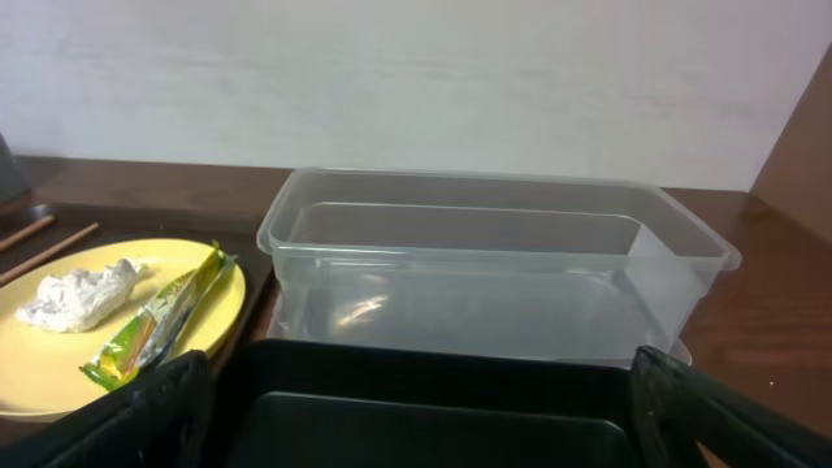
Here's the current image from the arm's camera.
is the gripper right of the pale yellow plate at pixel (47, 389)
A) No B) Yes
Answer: B) Yes
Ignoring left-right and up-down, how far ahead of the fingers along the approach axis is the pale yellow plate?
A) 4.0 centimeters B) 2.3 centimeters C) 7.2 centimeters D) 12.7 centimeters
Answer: D) 12.7 centimeters
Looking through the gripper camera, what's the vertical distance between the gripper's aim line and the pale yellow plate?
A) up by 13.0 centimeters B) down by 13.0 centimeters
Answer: B) down by 13.0 centimeters
